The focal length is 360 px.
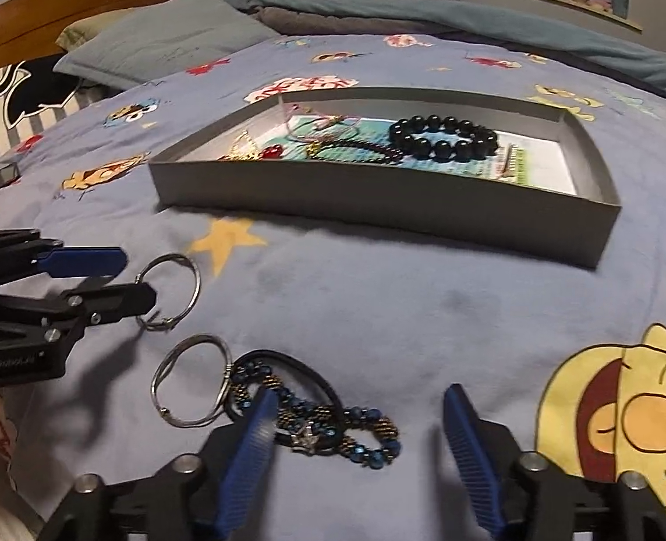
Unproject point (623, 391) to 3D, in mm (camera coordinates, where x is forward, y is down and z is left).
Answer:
(103, 46, -117)

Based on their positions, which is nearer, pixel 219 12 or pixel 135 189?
pixel 135 189

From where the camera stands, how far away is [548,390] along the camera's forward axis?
0.375 ft

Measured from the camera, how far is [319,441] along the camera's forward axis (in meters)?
0.126

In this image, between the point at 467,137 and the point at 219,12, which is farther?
the point at 219,12

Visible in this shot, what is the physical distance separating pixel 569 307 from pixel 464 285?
0.049 m

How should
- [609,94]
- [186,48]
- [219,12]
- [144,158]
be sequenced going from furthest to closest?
[219,12]
[186,48]
[609,94]
[144,158]

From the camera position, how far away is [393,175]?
0.159m

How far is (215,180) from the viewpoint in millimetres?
209

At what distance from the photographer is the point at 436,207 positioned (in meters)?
0.160

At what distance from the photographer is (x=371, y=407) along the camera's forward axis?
0.134 metres

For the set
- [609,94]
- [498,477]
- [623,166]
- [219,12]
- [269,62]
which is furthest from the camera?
[219,12]

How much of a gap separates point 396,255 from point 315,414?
0.081m

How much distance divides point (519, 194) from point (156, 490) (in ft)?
0.534

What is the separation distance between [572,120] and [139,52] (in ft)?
3.169

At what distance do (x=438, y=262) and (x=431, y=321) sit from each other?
31 mm

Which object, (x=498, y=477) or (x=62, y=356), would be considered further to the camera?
(x=62, y=356)

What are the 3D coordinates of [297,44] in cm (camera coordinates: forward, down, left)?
(86.3, -63.9, 10.8)

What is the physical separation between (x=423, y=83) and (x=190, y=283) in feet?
1.417

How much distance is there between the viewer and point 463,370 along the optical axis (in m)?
0.128

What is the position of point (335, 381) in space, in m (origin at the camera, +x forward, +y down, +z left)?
(0.141, 0.045, -0.001)

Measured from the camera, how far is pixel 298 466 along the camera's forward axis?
122mm

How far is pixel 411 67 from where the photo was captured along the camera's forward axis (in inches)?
22.37
